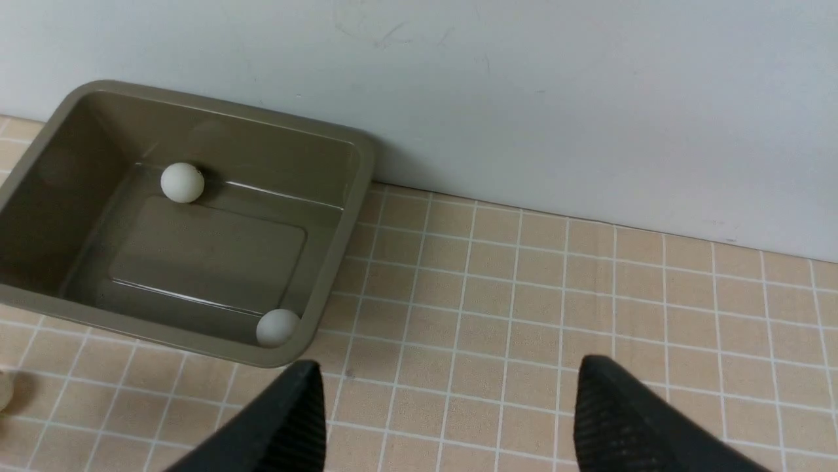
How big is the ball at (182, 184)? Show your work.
True span ≈ 3.9 cm
Edge pixels: (182, 162), (182, 202)
Span in the image = 202 − 162 = 40 px
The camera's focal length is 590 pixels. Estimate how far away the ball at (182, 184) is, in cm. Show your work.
Distance from the camera = focal length × true span ÷ span in the image = 590 × 3.9 ÷ 40 = 57.5 cm
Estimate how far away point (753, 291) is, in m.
0.572
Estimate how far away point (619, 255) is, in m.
0.589
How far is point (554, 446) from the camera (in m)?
0.503
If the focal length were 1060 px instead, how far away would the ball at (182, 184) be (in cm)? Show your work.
Distance from the camera = focal length × true span ÷ span in the image = 1060 × 3.9 ÷ 40 = 103.3 cm
